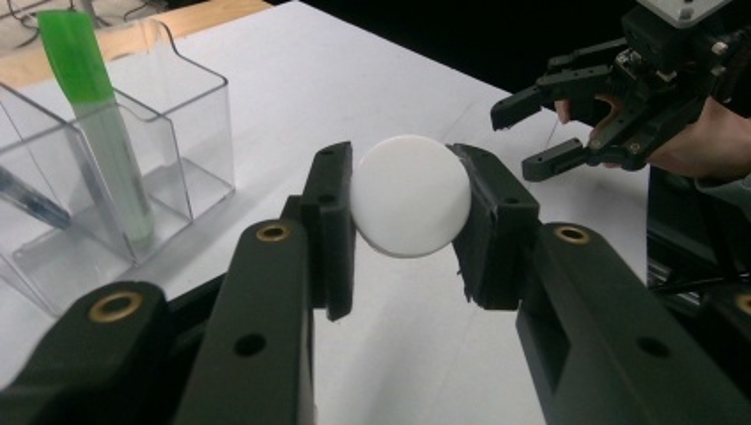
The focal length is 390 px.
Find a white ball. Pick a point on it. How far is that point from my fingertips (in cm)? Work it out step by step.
Where the fingertips would meet: pixel (392, 195), depth: about 10.8 cm
White ball: pixel (410, 192), depth: about 9.8 cm
Ahead = object depth - fingertip depth = 9.8 - 10.8 = -1.0 cm
Right of the fingertips: about 0.4 cm
Down from the fingertips: about -0.1 cm
Straight-line distance = sqrt(ahead^2 + right^2 + down^2) = sqrt((-1.0)^2 + 0.4^2 + (-0.1)^2) = 1.1 cm
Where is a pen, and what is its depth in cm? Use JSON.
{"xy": [20, 193], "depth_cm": 14.7}
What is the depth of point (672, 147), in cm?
29.1
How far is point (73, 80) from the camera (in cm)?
17.8
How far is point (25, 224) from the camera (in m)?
0.155
